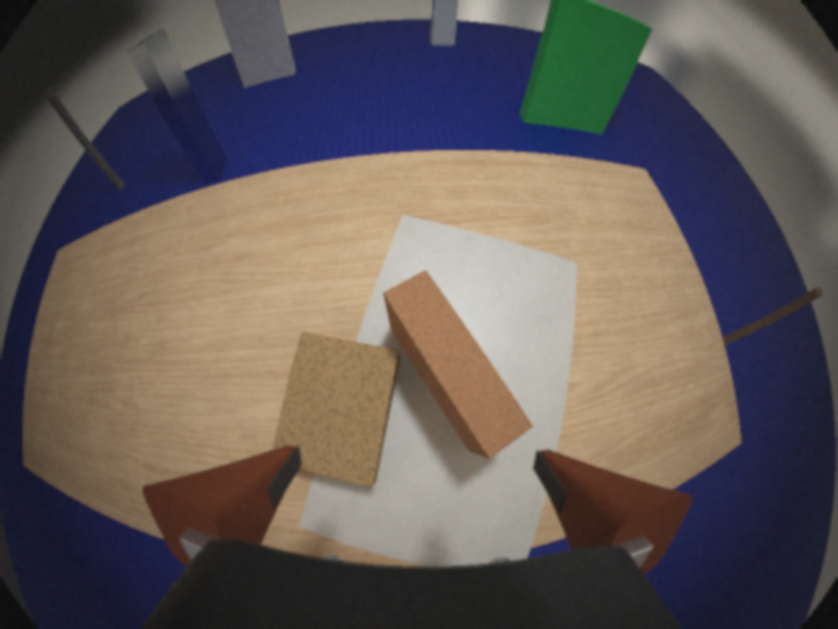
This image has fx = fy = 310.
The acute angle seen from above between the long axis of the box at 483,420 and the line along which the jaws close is 57 degrees.
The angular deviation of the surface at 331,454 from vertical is 90 degrees.
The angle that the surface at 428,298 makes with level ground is 0 degrees.
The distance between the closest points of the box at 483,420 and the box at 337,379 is 0.3 inches.
